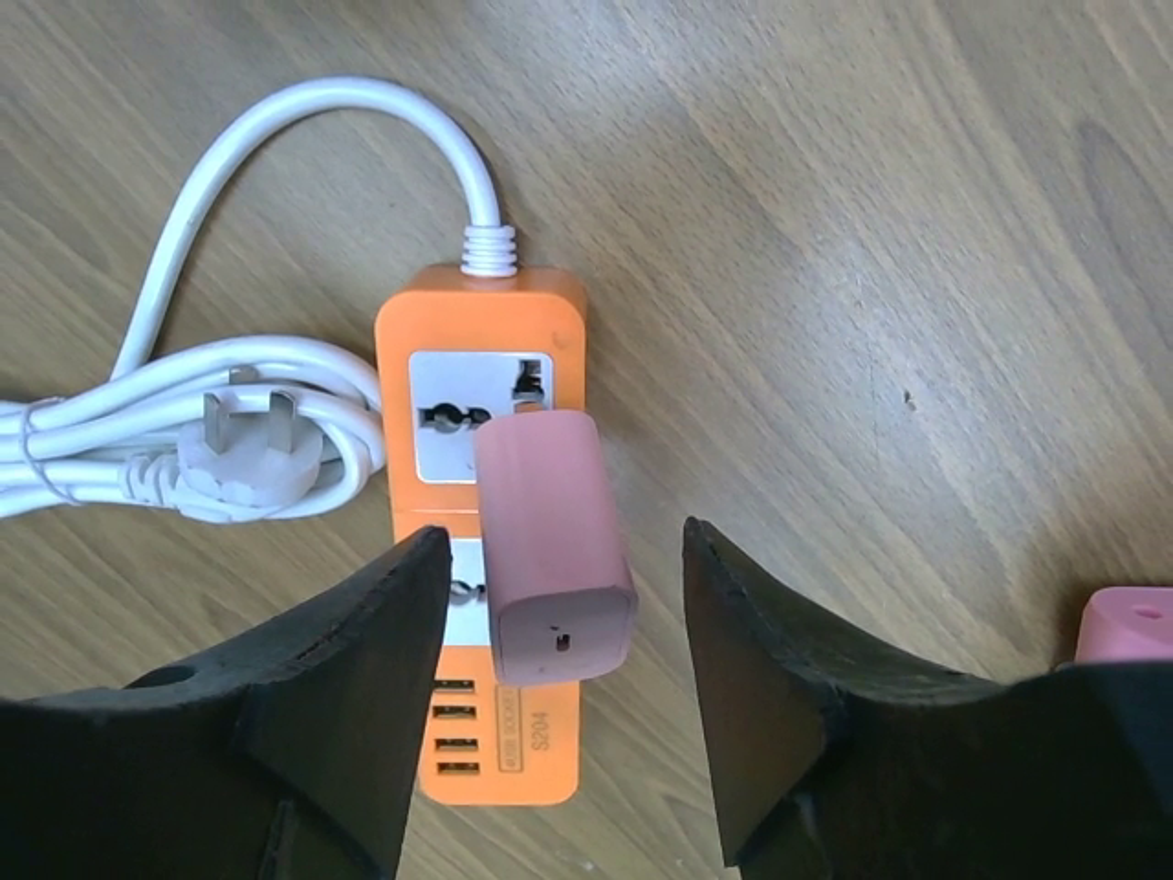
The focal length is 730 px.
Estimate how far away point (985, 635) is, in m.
0.222
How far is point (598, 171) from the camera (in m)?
0.180
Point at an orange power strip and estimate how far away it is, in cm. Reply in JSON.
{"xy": [473, 349], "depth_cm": 16.5}
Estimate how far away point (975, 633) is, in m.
0.222
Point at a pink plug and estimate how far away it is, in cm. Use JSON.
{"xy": [563, 604], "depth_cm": 13.4}
